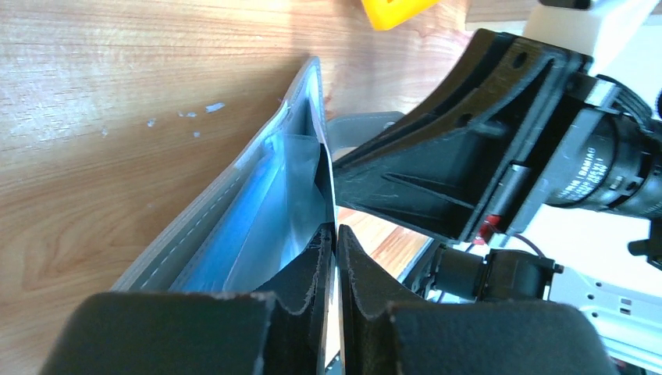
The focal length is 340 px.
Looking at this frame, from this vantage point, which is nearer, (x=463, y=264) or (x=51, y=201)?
(x=51, y=201)

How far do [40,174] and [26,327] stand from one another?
44 millimetres

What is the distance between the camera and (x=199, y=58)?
12.3cm

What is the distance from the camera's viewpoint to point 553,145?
0.148 metres

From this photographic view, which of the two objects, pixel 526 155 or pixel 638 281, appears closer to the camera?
pixel 526 155

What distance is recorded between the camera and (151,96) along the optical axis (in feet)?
0.363

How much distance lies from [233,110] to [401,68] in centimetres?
17.9

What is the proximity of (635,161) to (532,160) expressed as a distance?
5.9 cm

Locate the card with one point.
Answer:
[327,181]

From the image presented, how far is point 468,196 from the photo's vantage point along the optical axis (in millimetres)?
171

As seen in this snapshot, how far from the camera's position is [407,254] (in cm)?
39.7

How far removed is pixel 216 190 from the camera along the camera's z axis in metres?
0.135

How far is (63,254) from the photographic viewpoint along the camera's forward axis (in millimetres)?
99

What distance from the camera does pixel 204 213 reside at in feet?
0.433

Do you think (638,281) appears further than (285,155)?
Yes

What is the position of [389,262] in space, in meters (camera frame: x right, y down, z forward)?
(0.053, 0.074, 0.346)

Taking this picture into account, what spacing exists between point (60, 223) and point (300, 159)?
90 millimetres

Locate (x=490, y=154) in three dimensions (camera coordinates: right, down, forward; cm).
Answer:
(7.3, -1.7, 15.9)
